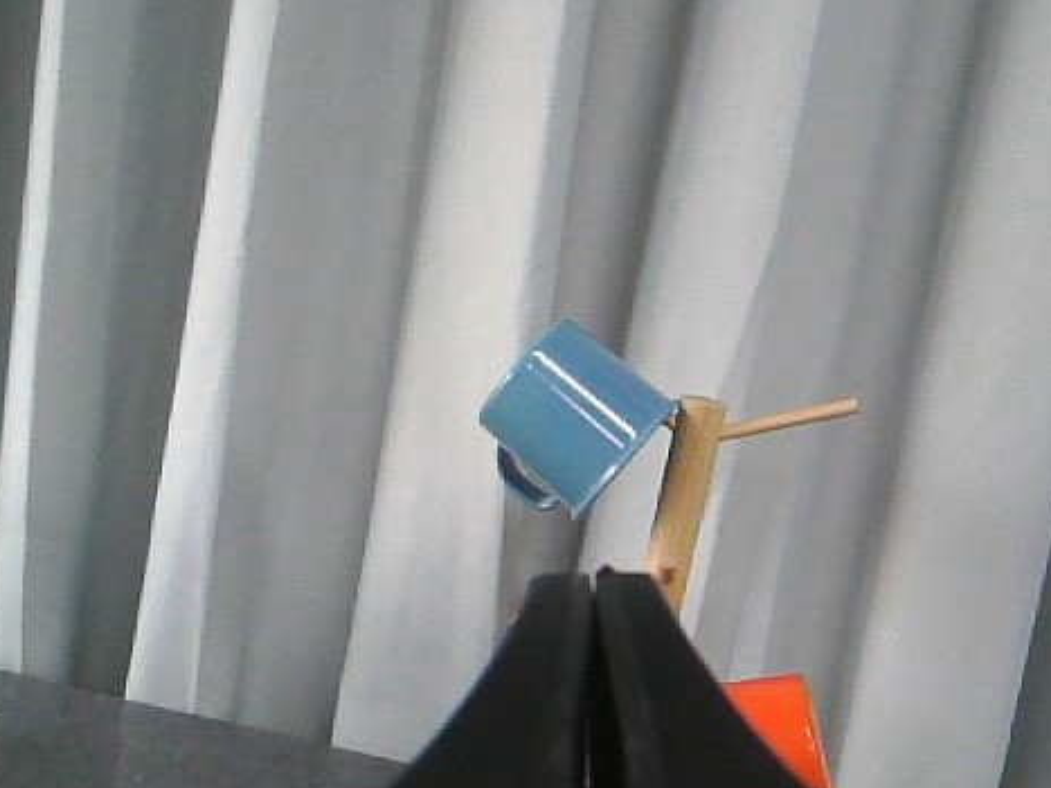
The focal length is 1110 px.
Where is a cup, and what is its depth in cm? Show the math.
Position in the image: (568, 413)
Opposite edges: (511, 369), (619, 468)
Apparent size = sqrt((619 - 511)^2 + (468 - 369)^2) = 147 px
Actual size: about 6.7 cm
Depth = focal length * actual size / apparent size = 1110 * 6.7 / 147 = 50.6 cm
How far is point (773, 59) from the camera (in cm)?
60.6
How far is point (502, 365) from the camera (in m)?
0.643
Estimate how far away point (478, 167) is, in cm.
63.1
